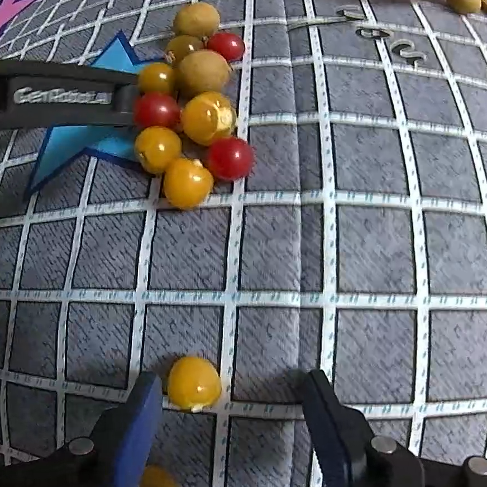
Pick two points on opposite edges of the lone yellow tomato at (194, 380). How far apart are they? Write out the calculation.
Real size ≈ 2.1 cm
Edge pixels: (192, 412), (196, 356)
Size in pixels = √((196 − 192)² + (412 − 356)²) = 56 px
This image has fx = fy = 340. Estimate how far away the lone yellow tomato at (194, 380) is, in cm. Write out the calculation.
Distance = focal length × real size ÷ size in pixels = 340 × 2.1 ÷ 56 = 12.8 cm
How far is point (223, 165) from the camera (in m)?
0.13
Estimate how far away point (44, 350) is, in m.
0.15
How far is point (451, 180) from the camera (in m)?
0.13
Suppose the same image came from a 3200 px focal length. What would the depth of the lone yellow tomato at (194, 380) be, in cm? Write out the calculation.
Distance = focal length × real size ÷ size in pixels = 3200 × 2.1 ÷ 56 = 120.0 cm
